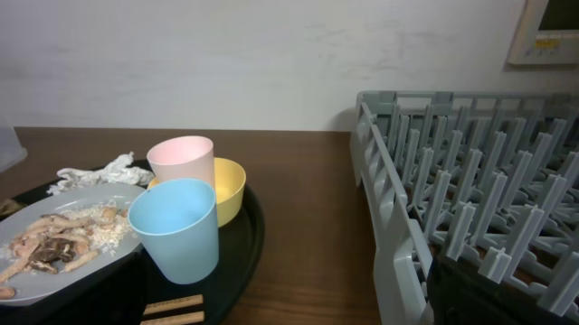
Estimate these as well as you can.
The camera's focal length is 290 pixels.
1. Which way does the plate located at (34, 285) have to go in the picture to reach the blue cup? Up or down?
Up
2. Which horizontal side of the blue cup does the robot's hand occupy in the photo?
Right
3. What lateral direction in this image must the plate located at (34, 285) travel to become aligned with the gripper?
Right
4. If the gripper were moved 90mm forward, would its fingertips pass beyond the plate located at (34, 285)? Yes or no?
No
